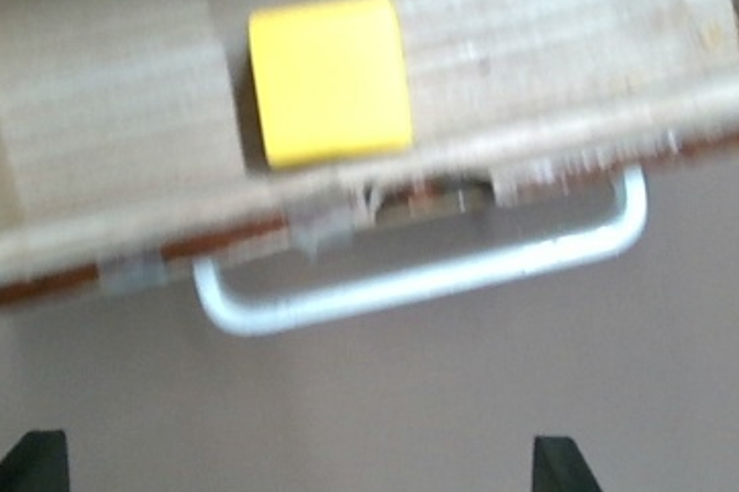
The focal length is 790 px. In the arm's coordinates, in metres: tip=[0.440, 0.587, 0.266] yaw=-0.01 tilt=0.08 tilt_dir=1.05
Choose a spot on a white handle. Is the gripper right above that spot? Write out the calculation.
White handle: at (243, 317)
Where the gripper would land: (315, 311)
Offset right in the picture ≈ -0.026 m
Offset up in the picture ≈ -0.001 m
Picture right, in the arm's axes = (cos(yaw), sin(yaw)) = (cos(-0.01), sin(-0.01)) = (1.000, -0.010)
Picture up, in the arm's axes = (-sin(yaw), cos(yaw)) = (0.010, 1.000)
Move = offset right × picture right + offset up × picture up = -0.026 × (1.000, -0.010) + (-0.001) × (0.010, 1.000) = (-0.026, -0.001) m
Target = tip + move = (0.440, 0.587) + (-0.026, -0.001) = (0.414, 0.586) m
Distance to move = √((-0.026)² + (-0.001)²) = 0.026 m
Lined up (within 0.02 m)? 0.026 ≥ 0.02, so no
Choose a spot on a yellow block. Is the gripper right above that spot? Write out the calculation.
Yellow block: at (325, 58)
Where the gripper would land: (315, 311)
Offset right in the picture ≈ 0.005 m
Offset up in the picture ≈ 0.091 m
Picture right, in the arm's axes = (cos(yaw), sin(yaw)) = (cos(-0.01), sin(-0.01)) = (1.000, -0.010)
Picture up, in the arm's axes = (-sin(yaw), cos(yaw)) = (0.010, 1.000)
Move = offset right × picture right + offset up × picture up = 0.005 × (1.000, -0.010) + 0.091 × (0.010, 1.000) = (0.006, 0.091) m
Target = tip + move = (0.440, 0.587) + (0.006, 0.091) = (0.446, 0.678) m
Distance to move = √(0.006² + 0.091²) = 0.091 m
Lined up (within 0.02 m)? 0.091 ≥ 0.02, so no
